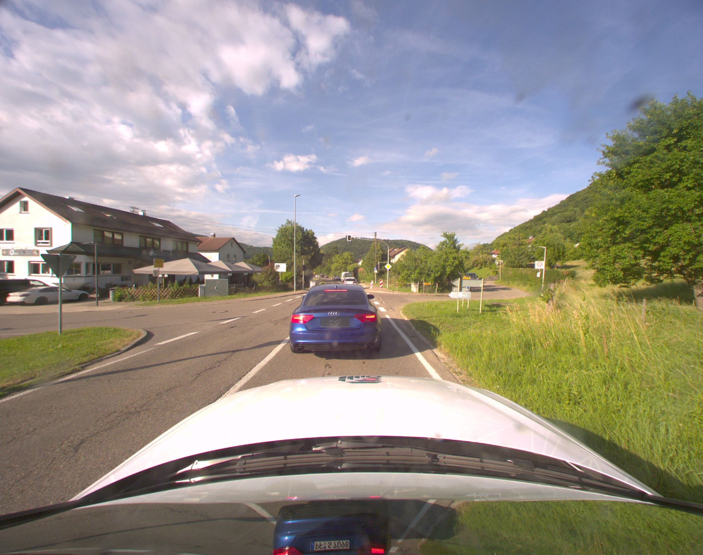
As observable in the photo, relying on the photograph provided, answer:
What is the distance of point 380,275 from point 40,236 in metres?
45.4

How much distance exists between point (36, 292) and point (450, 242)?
118 feet

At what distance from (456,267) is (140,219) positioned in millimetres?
40847

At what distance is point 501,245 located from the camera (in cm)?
6305

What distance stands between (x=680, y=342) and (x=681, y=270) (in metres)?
8.26

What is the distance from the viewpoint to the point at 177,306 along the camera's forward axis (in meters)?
18.0

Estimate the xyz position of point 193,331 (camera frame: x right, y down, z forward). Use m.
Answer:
(-5.09, 1.73, 8.24)

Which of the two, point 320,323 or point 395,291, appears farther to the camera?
point 395,291

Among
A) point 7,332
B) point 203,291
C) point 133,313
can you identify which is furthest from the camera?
point 203,291

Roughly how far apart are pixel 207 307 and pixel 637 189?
21.4 m

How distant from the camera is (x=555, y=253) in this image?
3985cm

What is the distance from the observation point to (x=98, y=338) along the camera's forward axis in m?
7.31

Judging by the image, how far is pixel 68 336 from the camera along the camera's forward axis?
7.71 meters

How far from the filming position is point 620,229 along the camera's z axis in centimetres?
954

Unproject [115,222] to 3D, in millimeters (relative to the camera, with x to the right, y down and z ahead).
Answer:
(-27104, -5935, 29640)

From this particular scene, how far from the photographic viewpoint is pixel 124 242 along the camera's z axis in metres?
29.2

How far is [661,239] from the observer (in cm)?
880

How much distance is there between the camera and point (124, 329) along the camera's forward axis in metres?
8.57

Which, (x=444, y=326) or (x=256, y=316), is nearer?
(x=444, y=326)

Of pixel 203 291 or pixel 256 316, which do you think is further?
pixel 203 291

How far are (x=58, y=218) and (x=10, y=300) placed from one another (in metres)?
8.91

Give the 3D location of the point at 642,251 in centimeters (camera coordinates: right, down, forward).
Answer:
(1003, -86, 922)

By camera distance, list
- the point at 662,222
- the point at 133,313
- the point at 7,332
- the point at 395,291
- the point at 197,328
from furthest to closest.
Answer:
1. the point at 395,291
2. the point at 133,313
3. the point at 7,332
4. the point at 662,222
5. the point at 197,328
